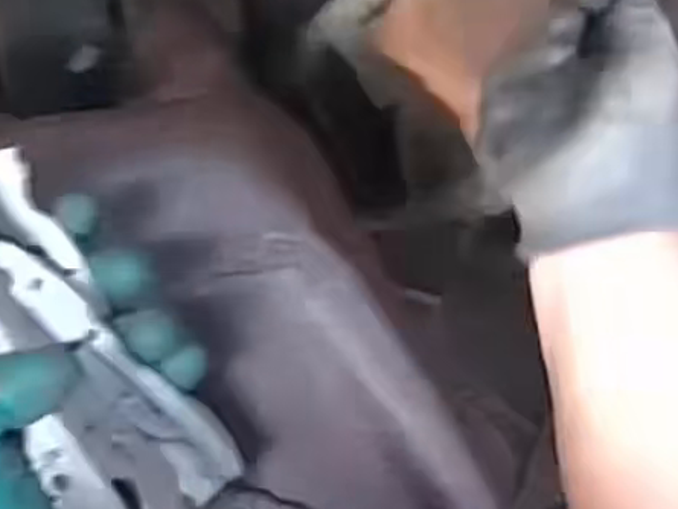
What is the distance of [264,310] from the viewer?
42.8 centimetres

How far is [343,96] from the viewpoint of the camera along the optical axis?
80.8 cm

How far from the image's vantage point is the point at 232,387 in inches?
16.85

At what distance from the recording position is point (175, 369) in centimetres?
38.9

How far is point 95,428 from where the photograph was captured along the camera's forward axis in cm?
36.6

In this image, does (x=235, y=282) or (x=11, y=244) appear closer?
(x=11, y=244)

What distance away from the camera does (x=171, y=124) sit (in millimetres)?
447

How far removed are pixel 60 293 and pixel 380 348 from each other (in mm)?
146

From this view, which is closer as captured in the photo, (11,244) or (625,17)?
(11,244)

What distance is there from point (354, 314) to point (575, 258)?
3.74 inches

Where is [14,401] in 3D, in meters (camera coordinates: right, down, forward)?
(-0.124, 0.056, 0.341)

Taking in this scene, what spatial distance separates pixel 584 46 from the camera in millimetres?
422

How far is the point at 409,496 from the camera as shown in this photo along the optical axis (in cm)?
42.7

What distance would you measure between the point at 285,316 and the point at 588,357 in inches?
5.04

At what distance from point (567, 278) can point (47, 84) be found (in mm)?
586

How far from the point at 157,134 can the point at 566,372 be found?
0.692 ft

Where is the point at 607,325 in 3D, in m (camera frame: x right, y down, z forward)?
(0.107, 0.029, 0.405)

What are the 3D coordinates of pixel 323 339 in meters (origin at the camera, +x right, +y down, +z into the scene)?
(-0.008, 0.039, 0.430)

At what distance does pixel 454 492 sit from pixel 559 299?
3.77 inches

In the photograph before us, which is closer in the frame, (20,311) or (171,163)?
(20,311)

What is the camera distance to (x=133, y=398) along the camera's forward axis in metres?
0.381
